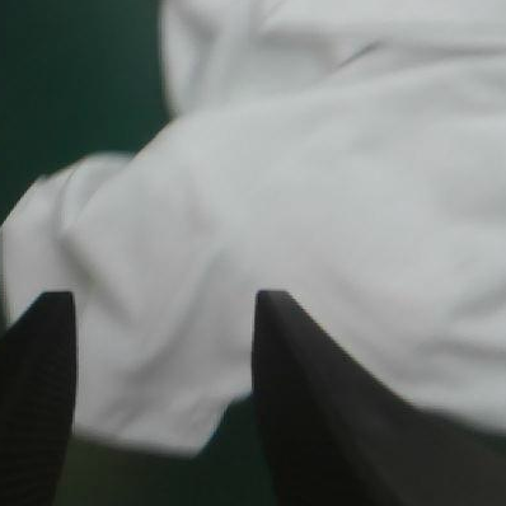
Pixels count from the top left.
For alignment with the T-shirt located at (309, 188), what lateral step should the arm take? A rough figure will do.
Right by 6 cm
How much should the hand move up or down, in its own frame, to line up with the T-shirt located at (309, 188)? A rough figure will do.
Down by 3 cm
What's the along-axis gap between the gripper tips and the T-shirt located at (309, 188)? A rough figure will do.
14 cm
